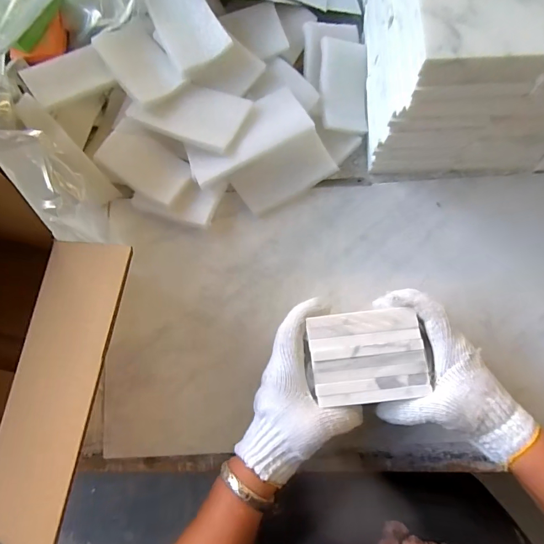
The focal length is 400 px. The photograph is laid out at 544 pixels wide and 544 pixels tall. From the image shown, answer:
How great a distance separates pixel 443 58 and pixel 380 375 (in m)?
0.263

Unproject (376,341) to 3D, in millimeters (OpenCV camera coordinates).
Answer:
(94, 62, 357)

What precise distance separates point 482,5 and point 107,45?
42.1 centimetres

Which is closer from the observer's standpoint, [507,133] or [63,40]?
[507,133]

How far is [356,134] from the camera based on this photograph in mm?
491

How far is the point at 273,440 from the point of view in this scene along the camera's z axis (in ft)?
1.133

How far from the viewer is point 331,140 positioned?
491mm

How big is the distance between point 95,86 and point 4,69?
10.9 centimetres

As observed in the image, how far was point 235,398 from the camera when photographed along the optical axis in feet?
1.463

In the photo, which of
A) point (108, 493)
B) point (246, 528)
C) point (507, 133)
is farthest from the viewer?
point (108, 493)

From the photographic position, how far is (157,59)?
494 mm

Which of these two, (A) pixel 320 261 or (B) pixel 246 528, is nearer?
(B) pixel 246 528

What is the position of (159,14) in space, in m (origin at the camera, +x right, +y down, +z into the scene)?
(-0.135, -0.308, 0.475)

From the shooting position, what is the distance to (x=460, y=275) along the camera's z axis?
466 millimetres

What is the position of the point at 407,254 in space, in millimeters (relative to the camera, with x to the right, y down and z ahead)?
(161, -21, 472)

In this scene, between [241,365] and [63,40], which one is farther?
[63,40]

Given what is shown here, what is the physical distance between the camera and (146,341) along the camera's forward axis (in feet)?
1.529

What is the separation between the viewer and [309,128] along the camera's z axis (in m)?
0.447

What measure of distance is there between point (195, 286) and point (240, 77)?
256 mm

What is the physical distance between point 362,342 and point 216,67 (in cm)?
35.7

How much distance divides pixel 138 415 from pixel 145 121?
0.345 meters

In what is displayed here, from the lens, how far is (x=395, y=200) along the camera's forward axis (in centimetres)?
48.5

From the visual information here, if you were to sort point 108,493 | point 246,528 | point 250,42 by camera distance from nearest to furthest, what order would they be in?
point 246,528
point 250,42
point 108,493
